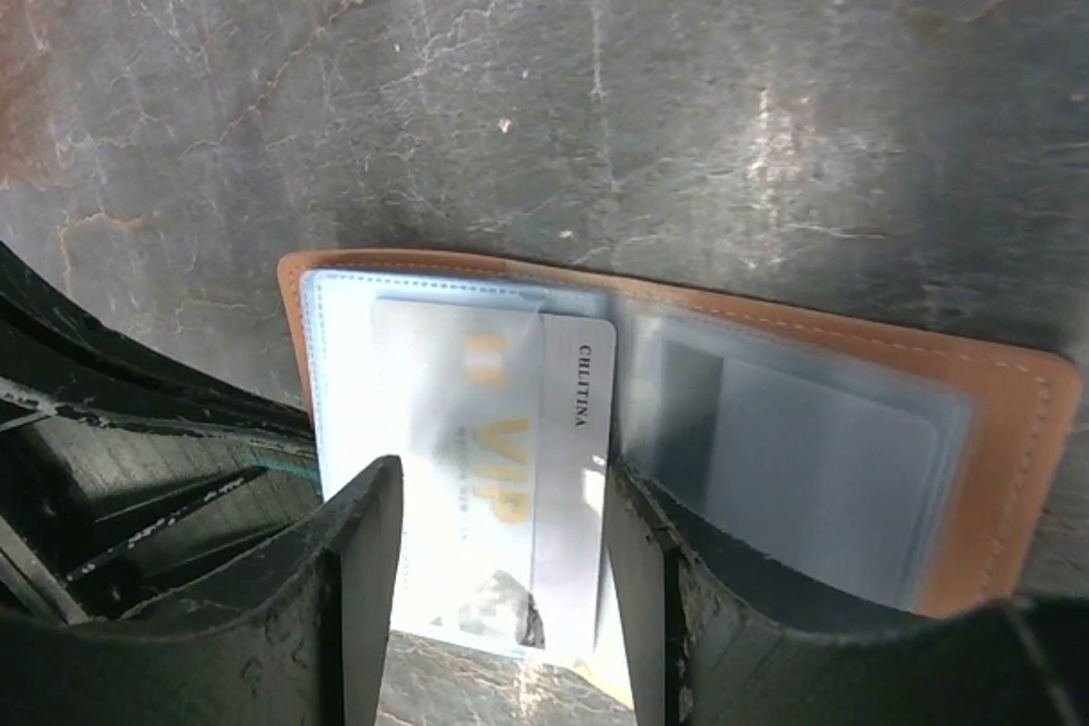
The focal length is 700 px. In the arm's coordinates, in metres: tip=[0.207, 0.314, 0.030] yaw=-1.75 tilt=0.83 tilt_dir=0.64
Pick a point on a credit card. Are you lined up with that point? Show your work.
Credit card: pixel (489, 479)
Going straight down, the gripper lands at: (531, 457)
Gap right in the picture ≈ -0.010 m
Gap up in the picture ≈ -0.008 m
Picture right, in the arm's axes = (cos(yaw), sin(yaw)) = (cos(-1.75), sin(-1.75)) = (-0.178, -0.984)
Picture up, in the arm's axes = (-sin(yaw), cos(yaw)) = (0.984, -0.178)
Move = gap right × picture right + gap up × picture up = -0.010 × (-0.178, -0.984) + (-0.008) × (0.984, -0.178) = (-0.006, 0.011) m
New position = tip + move = (0.207, 0.314) + (-0.006, 0.011) = (0.201, 0.325) m
Length of the move = √((-0.006)² + 0.011²) = 0.013 m
Lined up (within 0.02 m)? 0.013 < 0.02, so yes
